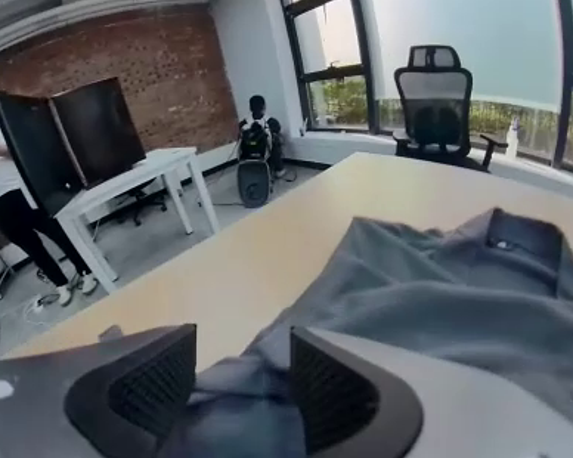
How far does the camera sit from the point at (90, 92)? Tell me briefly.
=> 0.67 meters from the camera.
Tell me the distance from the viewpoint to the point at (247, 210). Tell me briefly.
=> Looks like 2.01 meters.
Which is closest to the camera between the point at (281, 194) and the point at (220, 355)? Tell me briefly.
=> The point at (220, 355), by the look of it.
